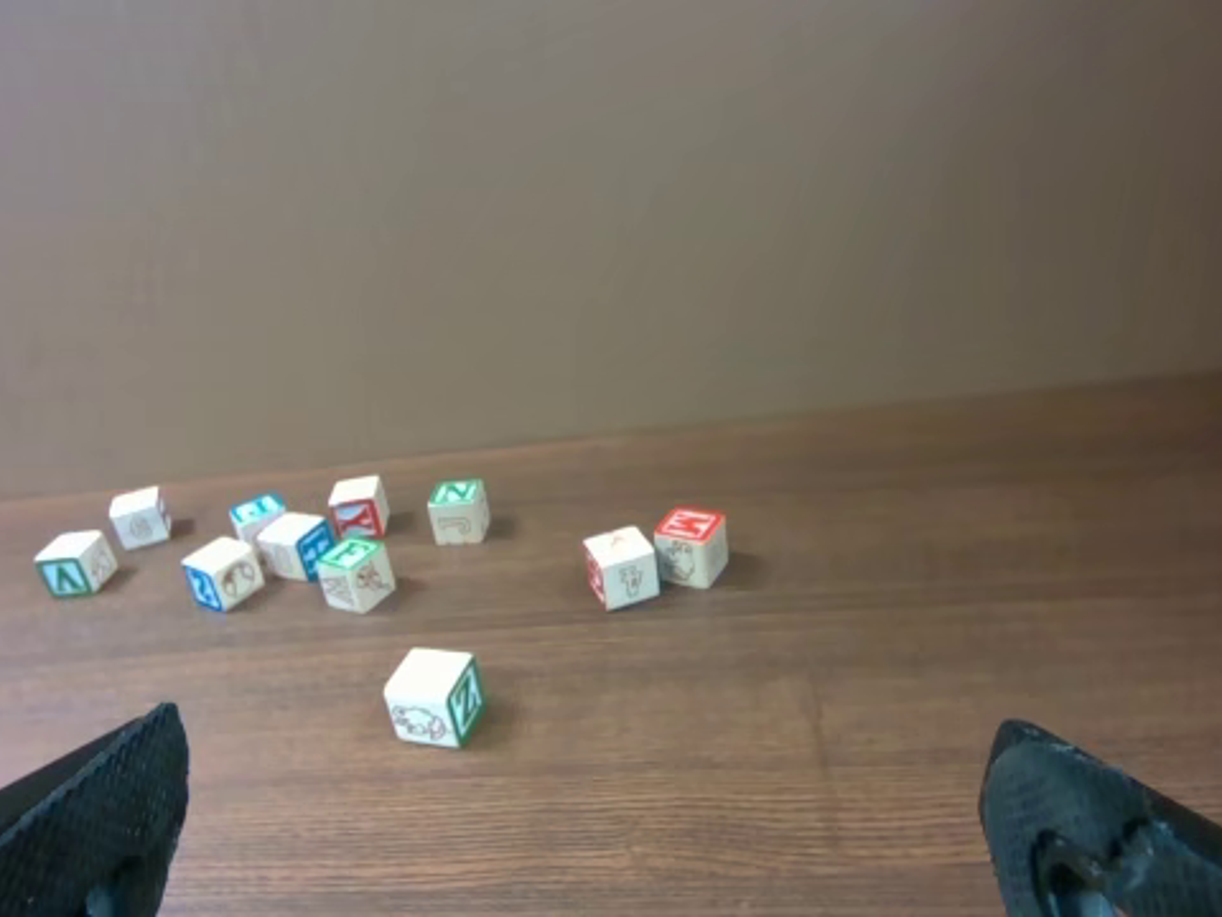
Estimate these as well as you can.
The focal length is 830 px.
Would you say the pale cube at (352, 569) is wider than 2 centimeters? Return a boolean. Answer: true
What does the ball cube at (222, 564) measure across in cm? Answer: 4.0 centimeters
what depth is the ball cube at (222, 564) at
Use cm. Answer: 47.6 centimeters
